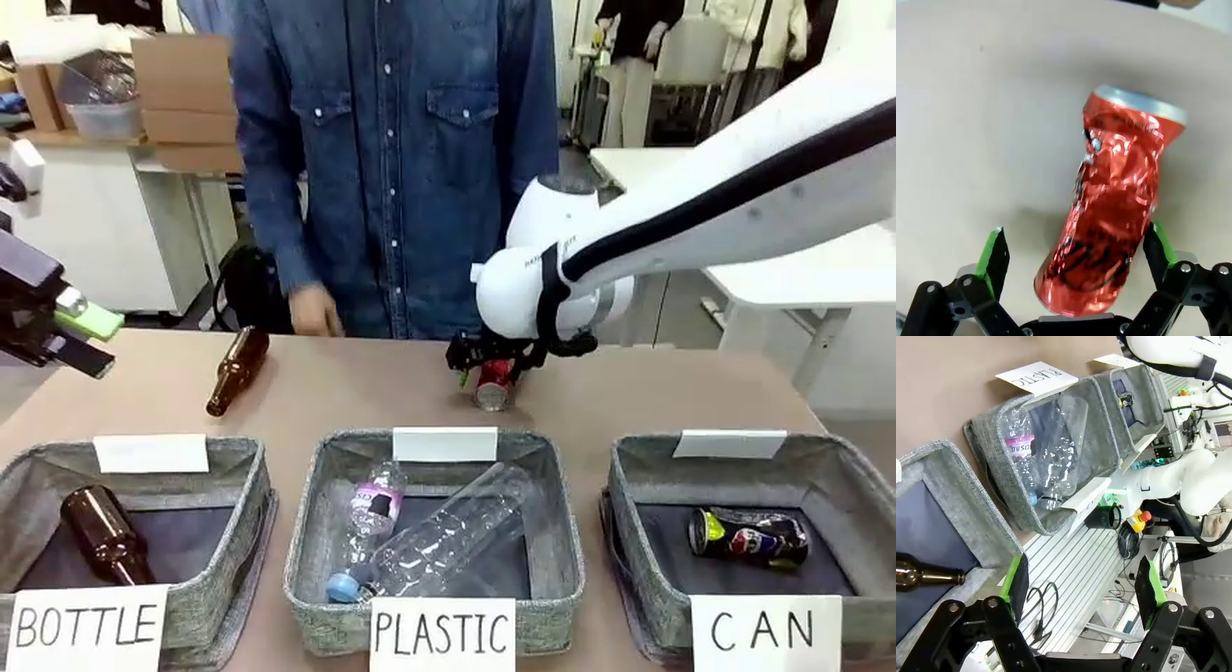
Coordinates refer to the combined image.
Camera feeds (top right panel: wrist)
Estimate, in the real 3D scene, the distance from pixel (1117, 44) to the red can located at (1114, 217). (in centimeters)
8.8
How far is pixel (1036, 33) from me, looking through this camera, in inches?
5.0
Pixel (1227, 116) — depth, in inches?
4.7
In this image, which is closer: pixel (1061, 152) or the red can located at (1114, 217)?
red can located at (1114, 217)
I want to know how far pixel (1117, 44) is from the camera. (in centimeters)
12.2
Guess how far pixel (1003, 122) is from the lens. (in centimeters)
13.9
